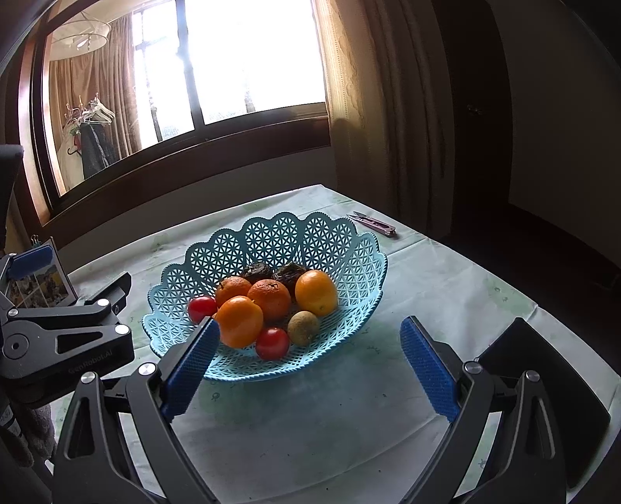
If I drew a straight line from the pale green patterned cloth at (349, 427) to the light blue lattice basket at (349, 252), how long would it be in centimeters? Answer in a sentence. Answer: The direct distance between the pale green patterned cloth at (349, 427) and the light blue lattice basket at (349, 252) works out to 15.3 cm.
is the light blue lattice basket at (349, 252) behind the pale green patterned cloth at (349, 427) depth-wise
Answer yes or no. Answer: Yes.
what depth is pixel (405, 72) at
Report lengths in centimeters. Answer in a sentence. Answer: The camera is separated from pixel (405, 72) by 56.6 cm.
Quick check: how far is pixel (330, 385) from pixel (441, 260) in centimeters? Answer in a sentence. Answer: The distance from pixel (330, 385) to pixel (441, 260) is 18.4 cm.
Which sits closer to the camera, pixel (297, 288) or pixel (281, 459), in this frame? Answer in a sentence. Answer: Of pixel (297, 288) and pixel (281, 459), the camera is closer to pixel (281, 459).
